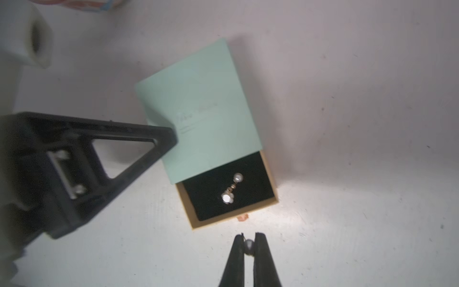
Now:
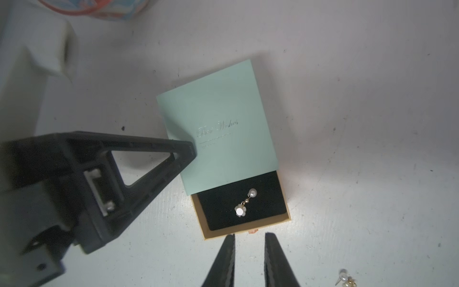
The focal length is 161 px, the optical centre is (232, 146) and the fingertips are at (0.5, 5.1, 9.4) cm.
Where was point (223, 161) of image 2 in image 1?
[204, 146]
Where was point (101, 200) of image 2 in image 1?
[68, 182]
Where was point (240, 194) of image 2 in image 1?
[226, 180]
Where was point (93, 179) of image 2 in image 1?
[59, 161]
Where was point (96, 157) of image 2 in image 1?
[63, 138]
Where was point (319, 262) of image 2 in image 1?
[314, 250]
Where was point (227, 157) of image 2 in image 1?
[211, 141]
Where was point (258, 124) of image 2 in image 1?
[239, 106]
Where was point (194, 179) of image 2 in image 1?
[177, 167]
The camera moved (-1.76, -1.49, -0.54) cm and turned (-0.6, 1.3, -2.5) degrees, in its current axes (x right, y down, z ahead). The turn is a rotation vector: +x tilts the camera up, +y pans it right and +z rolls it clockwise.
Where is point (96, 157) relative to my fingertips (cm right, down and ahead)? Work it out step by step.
Same point in image 1: (63, 138)
Lens distortion: small
With the camera's turn undone = (63, 138) rotated by (0.6, -1.3, 2.5) degrees = (56, 128)
Parallax in x = 56 - 96 = -40 px
Pixels from centre = 56 - 232 = -176 px
Depth = (focal length * move right - pixels from centre * move ahead) / parallax = (161 * (-1.76) - (-176) * (-0.54)) / (-40) = (-283.36 - 95.04) / (-40) = -378.4 / (-40) = 9.5 cm
Right of the camera = (x - centre x) * depth / focal length = (96 - 232) * 9.5 / 161 = -8.0 cm
Down from the camera = (y - centre y) * depth / focal length = (157 - 146) * 9.5 / 161 = 0.6 cm
From the fingertips = (right, down, depth) - fingertips = (-8.0, 0.6, 9.5) - (0.5, 5.1, 9.4) = (-8.5, -4.5, 0.1) cm
Would the fingertips close on that exact spot? no
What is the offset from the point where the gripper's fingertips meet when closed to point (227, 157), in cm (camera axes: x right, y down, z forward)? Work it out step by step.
Same point in image 1: (211, 141)
Lens distortion: small
With the camera's turn undone = (211, 141) rotated by (0.6, -1.3, 2.5) degrees = (208, 138)
Parallax in x = 208 - 227 = -19 px
Pixels from centre = 208 - 232 = -24 px
Depth = (focal length * move right - pixels from centre * move ahead) / parallax = (161 * (-1.76) - (-24) * (-0.54)) / (-19) = (-283.36 - 12.96) / (-19) = -296.32 / (-19) = 15.6 cm
Right of the camera = (x - centre x) * depth / focal length = (227 - 232) * 15.6 / 161 = -0.5 cm
Down from the camera = (y - centre y) * depth / focal length = (157 - 146) * 15.6 / 161 = 1.1 cm
From the fingertips = (right, down, depth) - fingertips = (-0.5, 1.1, 15.6) - (0.5, 5.1, 9.4) = (-1.0, -4.0, 6.2) cm
Would the fingertips close on that exact spot? no
